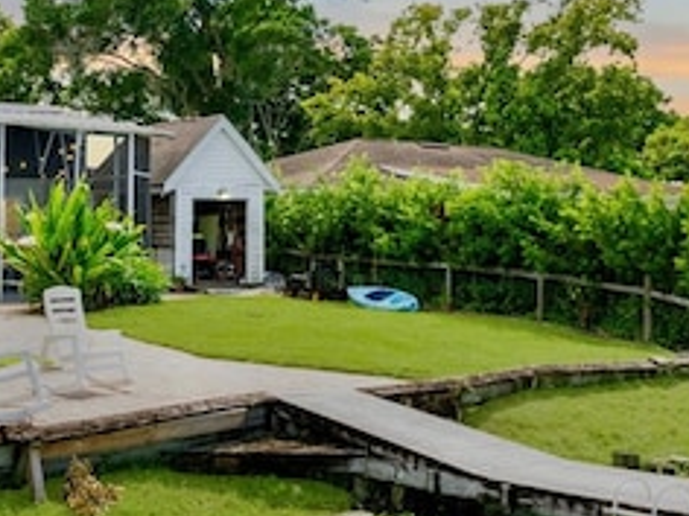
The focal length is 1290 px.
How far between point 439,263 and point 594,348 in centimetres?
558

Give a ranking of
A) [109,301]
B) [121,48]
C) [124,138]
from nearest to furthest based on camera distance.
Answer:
1. [109,301]
2. [124,138]
3. [121,48]

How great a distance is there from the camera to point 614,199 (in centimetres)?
2003

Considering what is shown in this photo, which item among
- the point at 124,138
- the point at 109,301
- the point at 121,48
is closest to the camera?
the point at 109,301

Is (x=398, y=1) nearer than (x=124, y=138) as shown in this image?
No

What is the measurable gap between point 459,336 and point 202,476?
7.86 meters

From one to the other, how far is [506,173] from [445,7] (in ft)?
93.2

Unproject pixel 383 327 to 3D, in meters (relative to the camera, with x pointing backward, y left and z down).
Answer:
(-19.01, -0.55, 1.02)

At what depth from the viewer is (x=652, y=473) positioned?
38.5 feet

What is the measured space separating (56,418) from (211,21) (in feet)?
132

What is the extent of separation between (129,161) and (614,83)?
969 inches

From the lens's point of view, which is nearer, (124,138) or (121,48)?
(124,138)

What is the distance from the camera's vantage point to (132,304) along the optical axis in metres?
22.3

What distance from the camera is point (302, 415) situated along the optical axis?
12158 mm

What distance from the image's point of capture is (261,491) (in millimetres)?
11150

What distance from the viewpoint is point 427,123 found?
162 ft

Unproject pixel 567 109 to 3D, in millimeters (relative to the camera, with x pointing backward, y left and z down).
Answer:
(-47322, -7901, -5345)

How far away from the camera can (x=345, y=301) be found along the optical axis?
2497 cm

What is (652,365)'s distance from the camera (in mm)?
16664

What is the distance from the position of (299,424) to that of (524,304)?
10.2m

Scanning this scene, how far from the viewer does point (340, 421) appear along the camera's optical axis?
38.7 ft

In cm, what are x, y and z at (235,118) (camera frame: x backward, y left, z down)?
(-5165, 443, -563)
